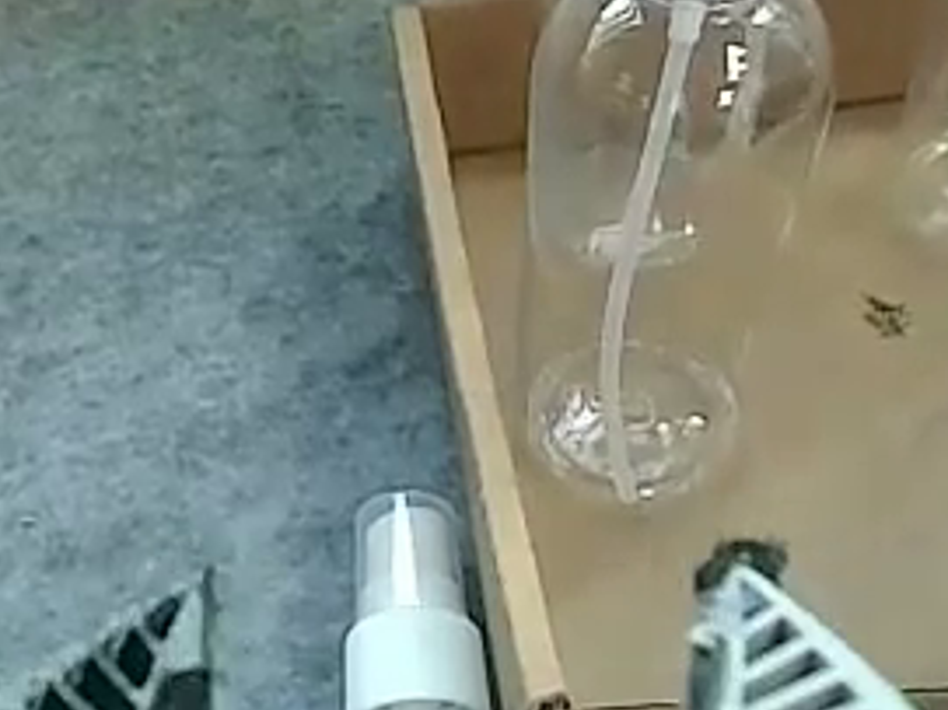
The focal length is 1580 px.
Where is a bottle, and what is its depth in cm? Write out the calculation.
Pixel: (683, 71)
Opposite edges: (551, 20), (827, 33)
Size in the image = √((827 − 551)² + (33 − 20)²) = 276 px
Real size ≈ 3.7 cm
Depth = focal length × real size ÷ size in the image = 1580 × 3.7 ÷ 276 = 21.2 cm
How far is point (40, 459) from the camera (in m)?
0.29
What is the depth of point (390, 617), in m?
0.24
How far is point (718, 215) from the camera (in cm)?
22.7
